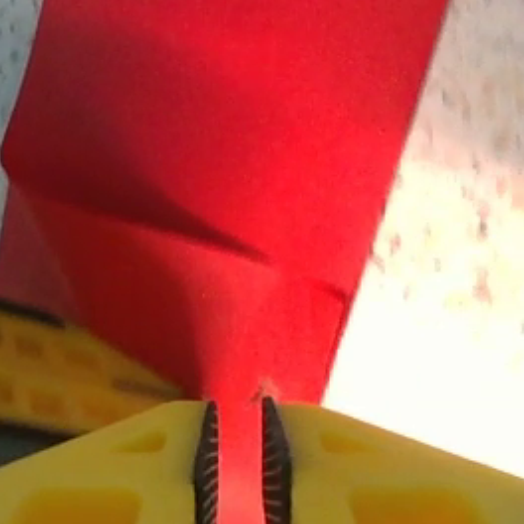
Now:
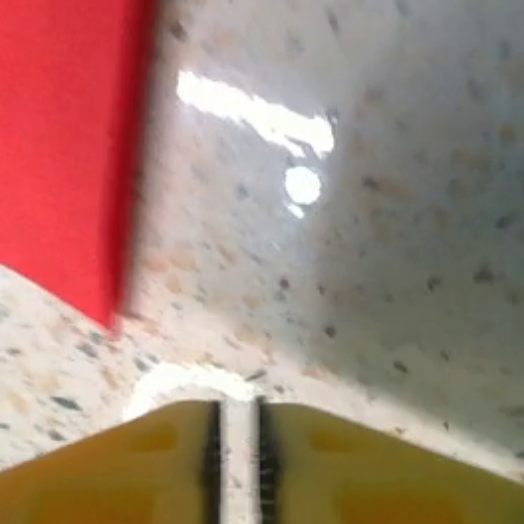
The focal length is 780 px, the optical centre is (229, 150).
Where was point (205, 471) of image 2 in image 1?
on the gripper
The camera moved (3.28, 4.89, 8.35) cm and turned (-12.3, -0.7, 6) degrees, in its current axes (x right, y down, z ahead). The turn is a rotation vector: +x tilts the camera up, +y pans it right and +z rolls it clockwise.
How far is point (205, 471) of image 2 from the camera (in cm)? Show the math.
Same point in image 1: it moves with the camera, so can't triangulate
Depth by eye ≈ 7.2 cm
